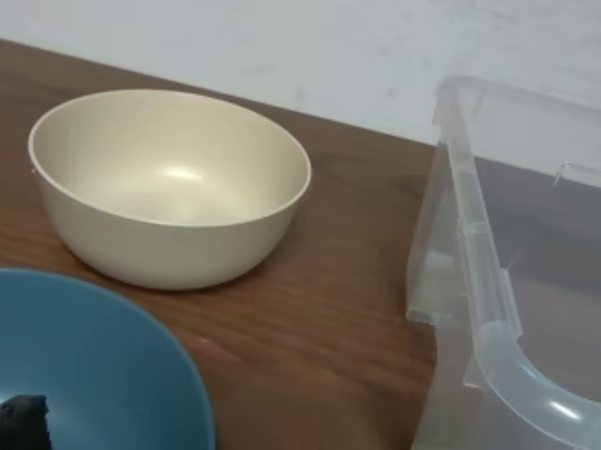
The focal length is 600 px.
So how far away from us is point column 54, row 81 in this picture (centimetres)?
56
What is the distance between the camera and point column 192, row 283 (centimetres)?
35
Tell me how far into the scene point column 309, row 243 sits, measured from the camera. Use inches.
17
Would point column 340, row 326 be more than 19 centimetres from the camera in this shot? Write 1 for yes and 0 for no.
1
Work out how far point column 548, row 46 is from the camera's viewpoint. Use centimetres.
54
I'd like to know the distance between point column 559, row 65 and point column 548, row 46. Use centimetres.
2
